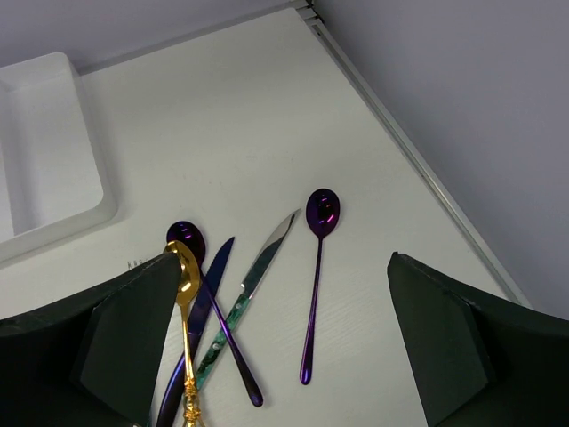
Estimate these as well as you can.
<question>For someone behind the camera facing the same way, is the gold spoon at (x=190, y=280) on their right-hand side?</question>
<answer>no</answer>
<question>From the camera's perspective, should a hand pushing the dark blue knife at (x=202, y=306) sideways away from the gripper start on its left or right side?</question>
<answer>right</answer>
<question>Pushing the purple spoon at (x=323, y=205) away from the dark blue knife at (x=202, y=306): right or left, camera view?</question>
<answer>right</answer>
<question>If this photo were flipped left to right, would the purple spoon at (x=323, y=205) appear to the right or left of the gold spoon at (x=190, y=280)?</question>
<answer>left</answer>
